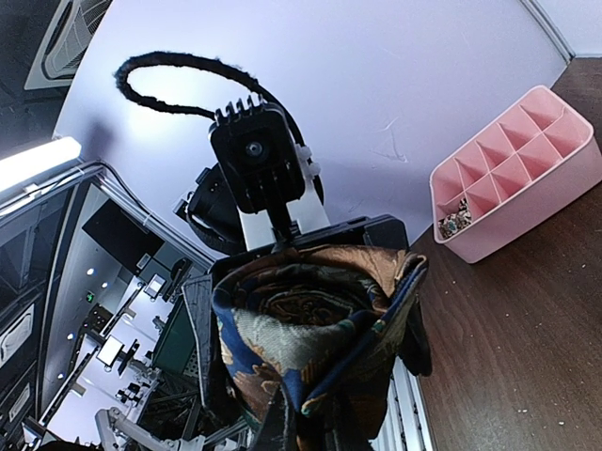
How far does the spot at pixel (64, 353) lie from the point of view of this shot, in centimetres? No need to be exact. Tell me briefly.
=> The spot at pixel (64, 353) sits 356 centimetres from the camera.
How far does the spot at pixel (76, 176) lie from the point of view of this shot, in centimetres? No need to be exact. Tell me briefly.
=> The spot at pixel (76, 176) sits 61 centimetres from the camera.
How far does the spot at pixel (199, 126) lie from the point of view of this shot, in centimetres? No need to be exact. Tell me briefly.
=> The spot at pixel (199, 126) sits 66 centimetres from the camera.
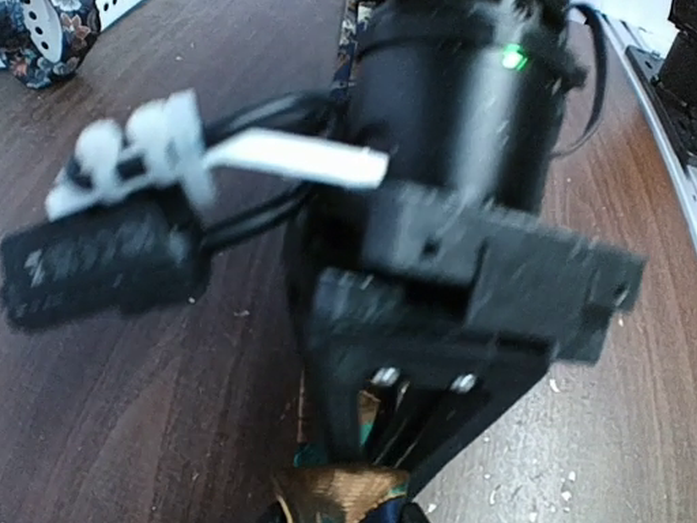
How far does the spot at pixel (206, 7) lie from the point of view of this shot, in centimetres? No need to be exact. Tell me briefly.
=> The spot at pixel (206, 7) sits 39 centimetres from the camera.
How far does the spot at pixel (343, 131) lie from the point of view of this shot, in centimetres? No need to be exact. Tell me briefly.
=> The spot at pixel (343, 131) sits 12 centimetres from the camera.
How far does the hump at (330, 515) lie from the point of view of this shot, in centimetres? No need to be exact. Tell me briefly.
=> The hump at (330, 515) sits 8 centimetres from the camera.
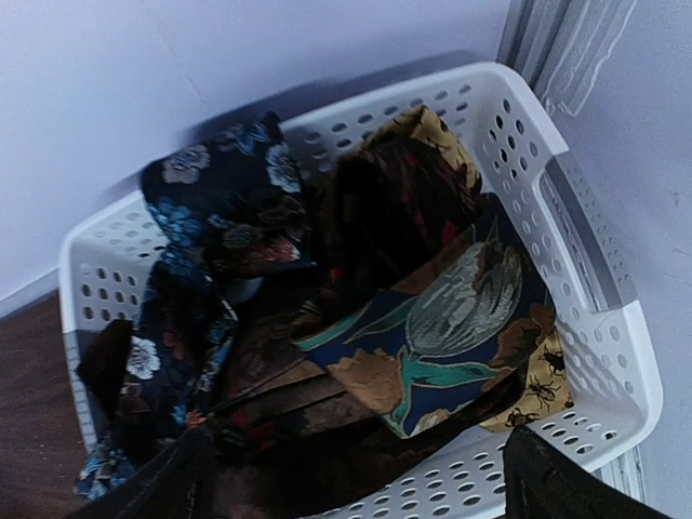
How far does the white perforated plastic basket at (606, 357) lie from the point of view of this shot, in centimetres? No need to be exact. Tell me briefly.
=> The white perforated plastic basket at (606, 357) sits 16 centimetres from the camera.
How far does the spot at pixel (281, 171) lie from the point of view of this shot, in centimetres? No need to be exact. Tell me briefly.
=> The spot at pixel (281, 171) sits 17 centimetres from the camera.
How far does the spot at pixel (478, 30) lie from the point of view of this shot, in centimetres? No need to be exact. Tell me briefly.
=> The spot at pixel (478, 30) sits 19 centimetres from the camera.
